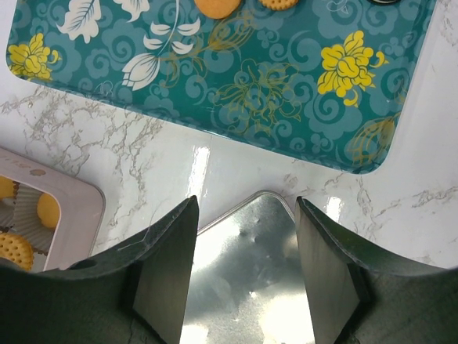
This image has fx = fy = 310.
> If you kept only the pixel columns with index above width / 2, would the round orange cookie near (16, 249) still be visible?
no
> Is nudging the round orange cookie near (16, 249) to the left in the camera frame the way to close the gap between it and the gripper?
no
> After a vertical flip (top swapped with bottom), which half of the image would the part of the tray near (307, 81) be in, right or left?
right
